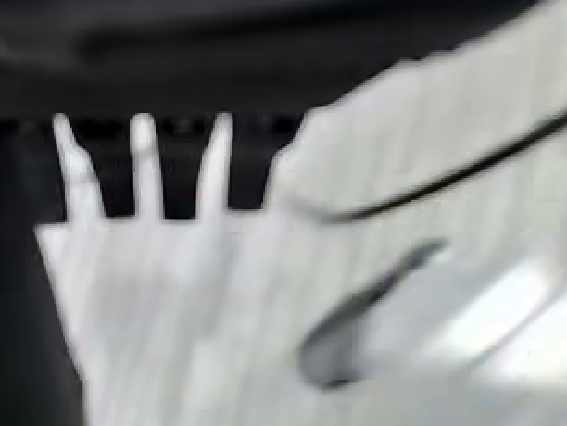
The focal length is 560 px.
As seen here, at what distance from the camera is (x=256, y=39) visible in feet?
0.21

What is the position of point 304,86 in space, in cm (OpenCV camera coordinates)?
(0.3, -1.7, 7.9)

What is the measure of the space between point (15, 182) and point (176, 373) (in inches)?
24.21

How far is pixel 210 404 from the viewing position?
641mm

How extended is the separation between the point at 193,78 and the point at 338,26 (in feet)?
0.06

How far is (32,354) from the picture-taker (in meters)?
0.07

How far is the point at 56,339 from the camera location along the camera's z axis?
0.259 feet

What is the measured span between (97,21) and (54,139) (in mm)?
53

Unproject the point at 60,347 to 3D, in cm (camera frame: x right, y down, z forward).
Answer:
(-3.4, 2.1, 8.0)

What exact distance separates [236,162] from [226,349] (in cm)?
52.1

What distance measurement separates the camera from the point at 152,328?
2.155 ft

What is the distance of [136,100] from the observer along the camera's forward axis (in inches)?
2.98

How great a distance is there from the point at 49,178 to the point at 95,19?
0.06 meters

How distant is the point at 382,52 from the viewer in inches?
2.79

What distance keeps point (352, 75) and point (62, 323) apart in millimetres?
56

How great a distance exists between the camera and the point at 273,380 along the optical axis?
0.64 metres

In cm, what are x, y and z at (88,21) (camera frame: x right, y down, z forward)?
(-2.0, -2.0, 5.6)

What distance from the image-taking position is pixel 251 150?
15.8cm
